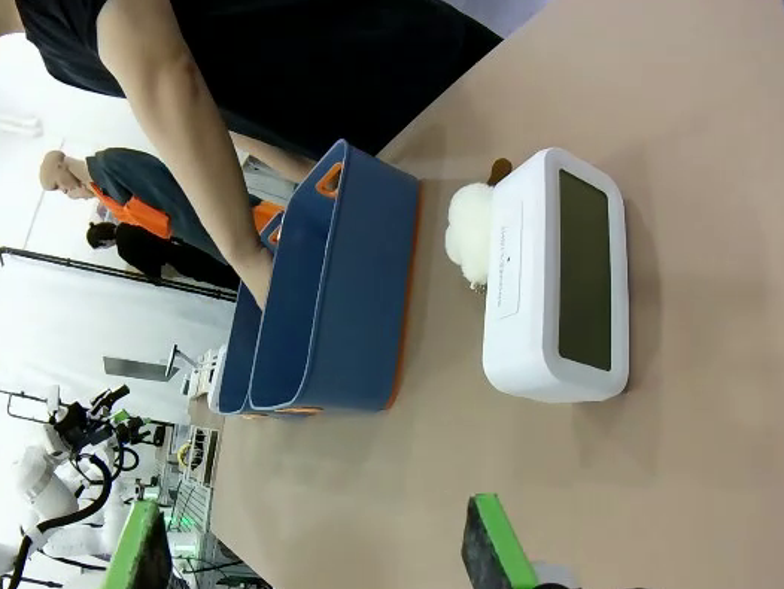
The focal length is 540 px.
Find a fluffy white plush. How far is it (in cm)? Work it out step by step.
Pixel: (470, 208)
Endpoints: (465, 277), (471, 185)
Size in the image = sqrt((471 - 465)**2 + (277 - 185)**2) = 92 px
Actual size ~ 7.1 cm
Depth = focal length * actual size / size in the image = 540 * 7.1 / 92 = 41.7 cm
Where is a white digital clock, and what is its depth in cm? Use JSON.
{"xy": [556, 290], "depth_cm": 25.3}
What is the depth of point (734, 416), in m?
0.211
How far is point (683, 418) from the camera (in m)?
0.238
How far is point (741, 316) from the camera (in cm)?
21.5
